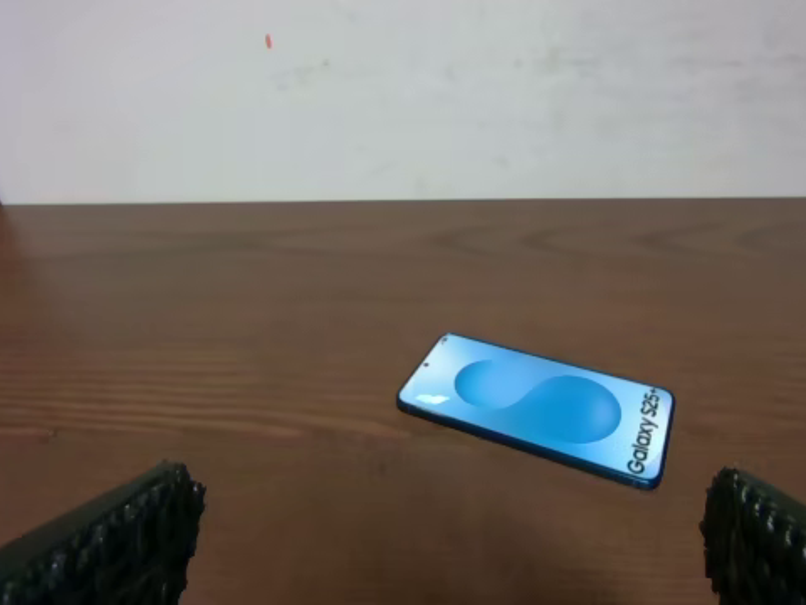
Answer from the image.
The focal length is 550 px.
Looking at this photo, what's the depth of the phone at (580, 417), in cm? about 31.7 centimetres
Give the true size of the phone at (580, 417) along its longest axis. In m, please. about 0.156 metres
